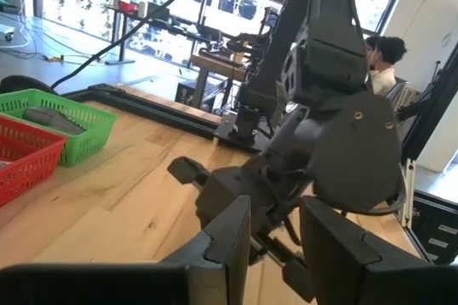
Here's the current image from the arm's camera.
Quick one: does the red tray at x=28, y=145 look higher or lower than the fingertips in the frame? Higher.
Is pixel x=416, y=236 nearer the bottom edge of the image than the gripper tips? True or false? True.
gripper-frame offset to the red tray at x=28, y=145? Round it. 0.31 meters to the left / 0.06 meters down / 0.24 meters forward.
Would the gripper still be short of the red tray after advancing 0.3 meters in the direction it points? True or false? False.
